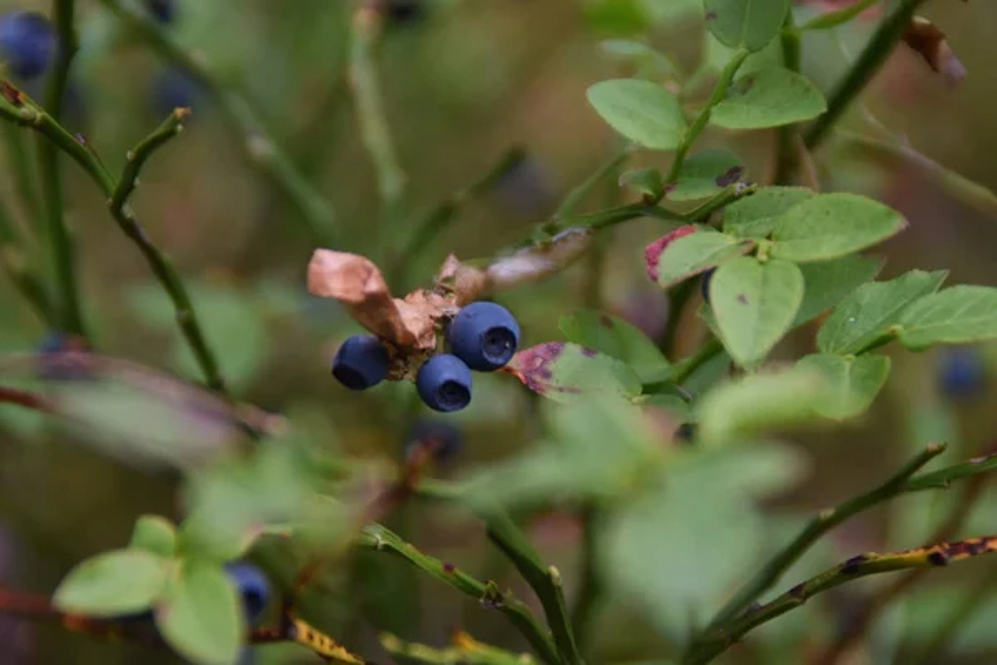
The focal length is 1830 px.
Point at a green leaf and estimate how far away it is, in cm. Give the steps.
Pixel: (695, 532)
Edges: (632, 597), (776, 446)
Size in pixels = sqrt((776 - 632)^2 + (597 - 446)^2) = 209 px
True size ≈ 1.7 cm
Distance from the camera = focal length * true size / size in pixels = 1830 * 1.7 / 209 = 14.9 cm
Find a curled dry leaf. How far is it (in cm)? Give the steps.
Pixel: (378, 300)
Edges: (309, 261), (436, 333)
Size in pixels = sqrt((436 - 309)^2 + (333 - 261)^2) = 146 px
True size ≈ 1.5 cm
Distance from the camera = focal length * true size / size in pixels = 1830 * 1.5 / 146 = 18.8 cm
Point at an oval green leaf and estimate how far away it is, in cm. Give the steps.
Pixel: (833, 226)
Edges: (773, 238), (901, 215)
Size in pixels = sqrt((901 - 773)^2 + (238 - 215)^2) = 130 px
True size ≈ 1.3 cm
Distance from the camera = focal length * true size / size in pixels = 1830 * 1.3 / 130 = 18.3 cm
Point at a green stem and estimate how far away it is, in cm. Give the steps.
Pixel: (816, 534)
Edges: (707, 627), (942, 444)
Size in pixels = sqrt((942 - 707)^2 + (627 - 444)^2) = 298 px
True size ≈ 3.5 cm
Distance from the camera = focal length * true size / size in pixels = 1830 * 3.5 / 298 = 21.5 cm
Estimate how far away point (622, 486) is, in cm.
15.6
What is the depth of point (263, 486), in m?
0.174
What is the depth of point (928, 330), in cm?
19.0
